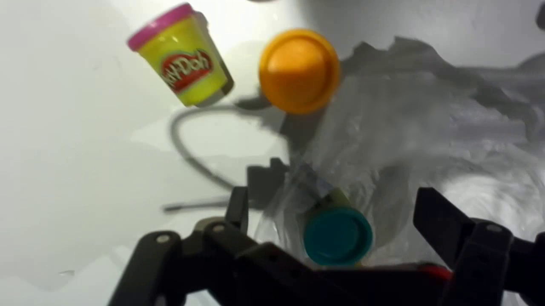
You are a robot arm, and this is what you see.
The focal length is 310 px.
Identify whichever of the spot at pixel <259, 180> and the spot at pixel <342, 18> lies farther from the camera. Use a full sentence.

In terms of distance to the camera, between the spot at pixel <259, 180> and the spot at pixel <342, 18> the larger belongs to the spot at pixel <259, 180>.

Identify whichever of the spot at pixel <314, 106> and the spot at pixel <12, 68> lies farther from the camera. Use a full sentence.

In terms of distance to the camera, between the spot at pixel <314, 106> and the spot at pixel <12, 68> the larger belongs to the spot at pixel <12, 68>.

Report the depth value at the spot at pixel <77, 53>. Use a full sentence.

The camera is separated from the spot at pixel <77, 53> by 24.1 cm.

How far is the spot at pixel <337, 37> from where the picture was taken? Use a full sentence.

The picture puts the spot at pixel <337, 37> at a depth of 24.1 cm.

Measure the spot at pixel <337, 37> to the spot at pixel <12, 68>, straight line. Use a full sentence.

Going straight from the spot at pixel <337, 37> to the spot at pixel <12, 68> covers 25.4 cm.

